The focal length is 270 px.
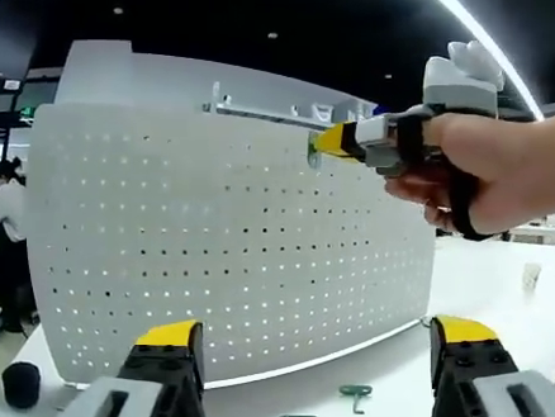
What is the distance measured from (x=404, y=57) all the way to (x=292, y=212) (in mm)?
3153

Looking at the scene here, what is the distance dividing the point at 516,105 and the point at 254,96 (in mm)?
4405

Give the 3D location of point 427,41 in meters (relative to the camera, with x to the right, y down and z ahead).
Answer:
(1.586, -1.846, 2.172)

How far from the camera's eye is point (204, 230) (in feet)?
1.040

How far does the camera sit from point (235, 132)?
0.322 meters

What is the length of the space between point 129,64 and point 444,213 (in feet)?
10.283

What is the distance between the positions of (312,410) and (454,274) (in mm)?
852

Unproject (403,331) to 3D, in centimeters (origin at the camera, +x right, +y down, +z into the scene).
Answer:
(25.6, 26.4, 47.6)

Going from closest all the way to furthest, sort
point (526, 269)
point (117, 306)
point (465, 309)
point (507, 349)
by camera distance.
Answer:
point (117, 306)
point (507, 349)
point (465, 309)
point (526, 269)

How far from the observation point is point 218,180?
12.53 inches

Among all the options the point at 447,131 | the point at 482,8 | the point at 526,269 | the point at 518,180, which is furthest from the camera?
the point at 482,8

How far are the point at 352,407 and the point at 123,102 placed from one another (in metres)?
2.964

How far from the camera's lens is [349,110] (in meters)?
2.839

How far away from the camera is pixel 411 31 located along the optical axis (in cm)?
207.1

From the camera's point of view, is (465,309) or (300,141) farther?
(465,309)

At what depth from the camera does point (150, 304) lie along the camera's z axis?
0.288 metres

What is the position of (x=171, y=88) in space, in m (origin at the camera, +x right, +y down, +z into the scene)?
(-1.177, -1.261, 2.522)

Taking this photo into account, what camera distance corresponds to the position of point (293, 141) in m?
0.357

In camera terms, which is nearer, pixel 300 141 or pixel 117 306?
pixel 117 306

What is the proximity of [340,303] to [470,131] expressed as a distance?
33.9 cm

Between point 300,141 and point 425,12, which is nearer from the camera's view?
point 300,141

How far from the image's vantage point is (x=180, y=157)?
11.69 inches

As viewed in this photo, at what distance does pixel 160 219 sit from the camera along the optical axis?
0.956 ft
